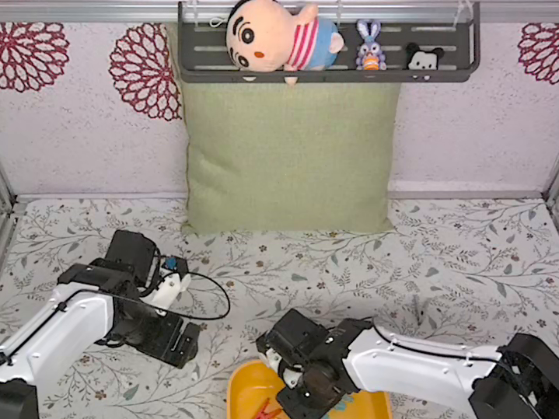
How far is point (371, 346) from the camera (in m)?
0.650
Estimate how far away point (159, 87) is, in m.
1.098
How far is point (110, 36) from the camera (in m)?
1.011
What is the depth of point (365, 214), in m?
1.118
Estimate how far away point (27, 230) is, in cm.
118.8
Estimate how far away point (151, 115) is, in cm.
114.0
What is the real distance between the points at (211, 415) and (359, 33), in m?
0.667
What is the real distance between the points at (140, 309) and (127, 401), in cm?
25.9
